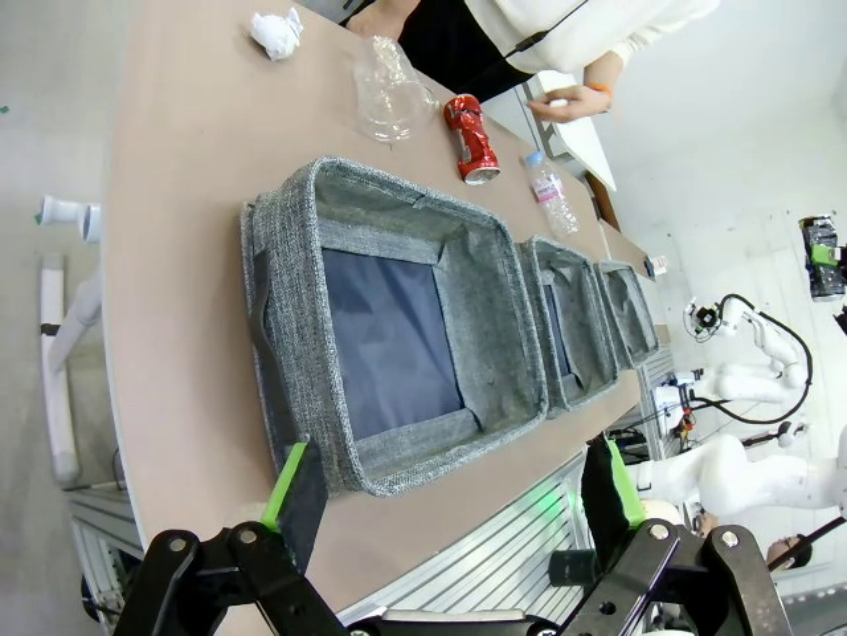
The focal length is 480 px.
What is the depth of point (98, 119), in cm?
100.4
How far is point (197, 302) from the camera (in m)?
0.297
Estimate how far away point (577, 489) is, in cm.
101.4
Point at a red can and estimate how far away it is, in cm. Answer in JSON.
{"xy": [463, 111], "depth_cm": 63.3}
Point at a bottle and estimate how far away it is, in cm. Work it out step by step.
Position in the image: (545, 182)
Endpoints: (533, 152), (566, 233)
Apparent size = √((566 - 533)² + (233 - 152)²) = 87 px
Actual size ≈ 16.7 cm
Distance from the camera = focal length × actual size / apparent size = 480 × 16.7 / 87 = 92.1 cm
